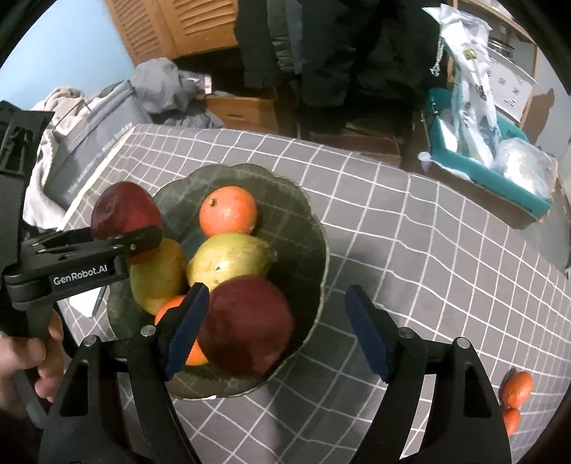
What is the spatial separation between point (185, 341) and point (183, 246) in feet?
0.629

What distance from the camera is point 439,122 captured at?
29.9cm

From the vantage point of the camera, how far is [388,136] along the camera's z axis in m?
0.587

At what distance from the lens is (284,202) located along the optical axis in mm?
242

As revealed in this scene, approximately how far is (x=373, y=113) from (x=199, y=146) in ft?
2.156

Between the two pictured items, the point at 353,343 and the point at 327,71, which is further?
the point at 327,71

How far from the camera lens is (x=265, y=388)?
159 millimetres

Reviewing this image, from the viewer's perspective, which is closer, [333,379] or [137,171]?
[333,379]

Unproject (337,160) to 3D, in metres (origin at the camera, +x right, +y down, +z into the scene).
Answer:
(0.075, -0.087, 0.253)

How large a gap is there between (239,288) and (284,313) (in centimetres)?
3.4

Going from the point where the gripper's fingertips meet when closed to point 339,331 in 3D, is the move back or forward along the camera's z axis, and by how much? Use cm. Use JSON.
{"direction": "forward", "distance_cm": 3.6}

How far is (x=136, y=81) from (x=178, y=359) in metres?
0.813

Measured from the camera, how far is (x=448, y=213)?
193 mm

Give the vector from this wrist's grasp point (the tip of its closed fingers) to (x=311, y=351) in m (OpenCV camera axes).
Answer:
(0.028, 0.064, 0.034)

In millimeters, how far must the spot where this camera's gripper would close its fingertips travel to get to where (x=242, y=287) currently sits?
25

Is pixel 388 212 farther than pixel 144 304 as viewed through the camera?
Yes

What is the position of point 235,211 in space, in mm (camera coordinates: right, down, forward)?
(-39, -18, 209)

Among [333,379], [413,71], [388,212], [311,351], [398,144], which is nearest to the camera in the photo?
[333,379]

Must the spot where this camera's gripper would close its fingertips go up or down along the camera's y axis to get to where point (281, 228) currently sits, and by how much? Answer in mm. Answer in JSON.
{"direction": "up", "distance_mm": 39}

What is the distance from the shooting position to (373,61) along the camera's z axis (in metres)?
0.357

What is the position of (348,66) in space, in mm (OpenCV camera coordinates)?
(153, -346, 350)

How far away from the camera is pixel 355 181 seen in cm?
23.7

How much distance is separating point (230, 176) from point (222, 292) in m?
0.155

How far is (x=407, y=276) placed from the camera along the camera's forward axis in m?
0.173

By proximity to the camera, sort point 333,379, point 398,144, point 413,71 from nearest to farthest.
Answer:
point 333,379, point 413,71, point 398,144

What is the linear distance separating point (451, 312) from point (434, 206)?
0.382 ft

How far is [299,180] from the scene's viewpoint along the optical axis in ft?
0.841
